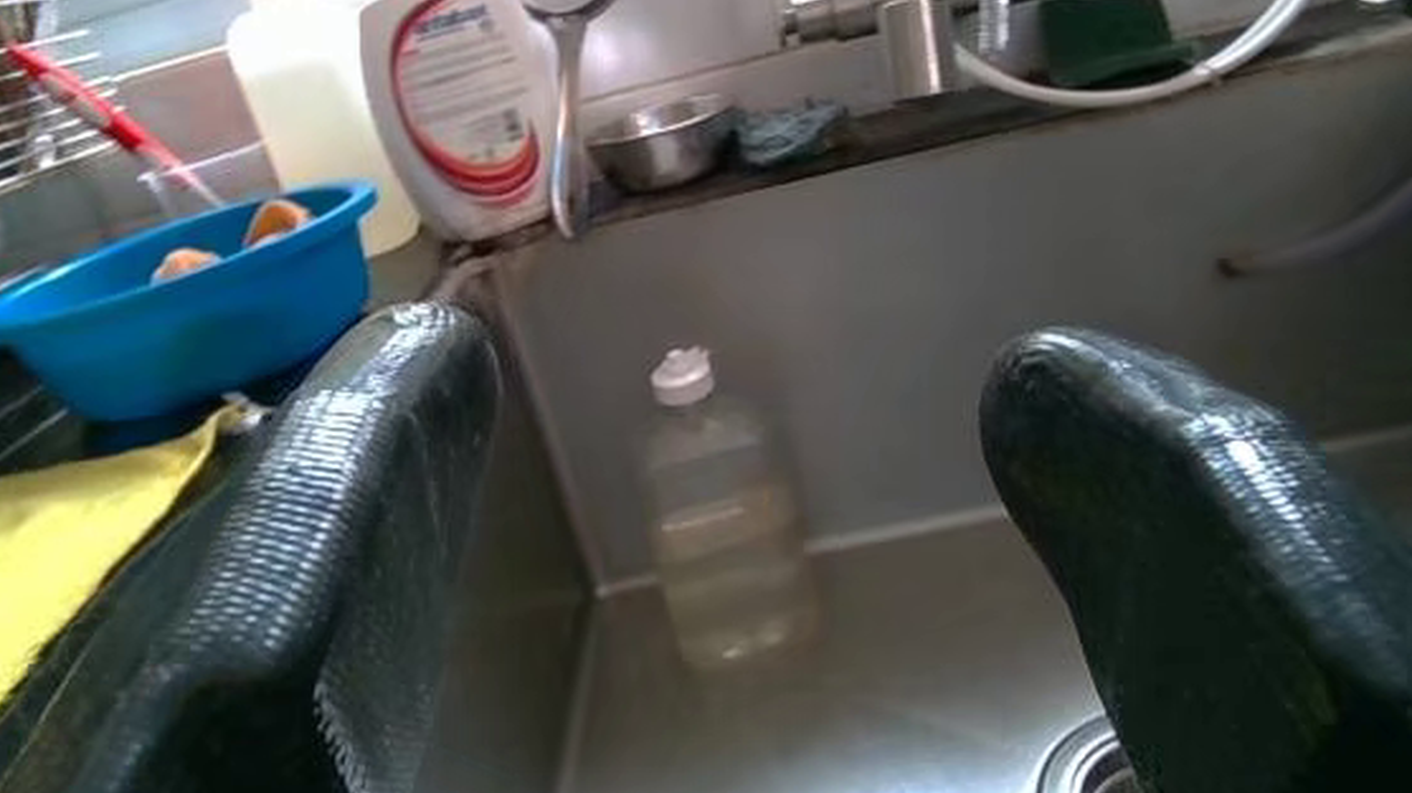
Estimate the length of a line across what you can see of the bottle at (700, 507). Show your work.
True size ≈ 7.3 cm
Opposite edges: (651, 518), (790, 489)
Size in pixels = √((790 - 651)² + (518 - 489)²) = 142 px
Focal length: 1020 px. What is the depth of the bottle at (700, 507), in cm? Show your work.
Distance from the camera = focal length × true size / size in pixels = 1020 × 7.3 / 142 = 52.4 cm
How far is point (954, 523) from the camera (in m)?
0.574
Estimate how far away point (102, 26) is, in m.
0.597
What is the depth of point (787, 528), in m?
0.519
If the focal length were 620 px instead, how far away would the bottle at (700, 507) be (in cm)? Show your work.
Distance from the camera = focal length × true size / size in pixels = 620 × 7.3 / 142 = 31.9 cm
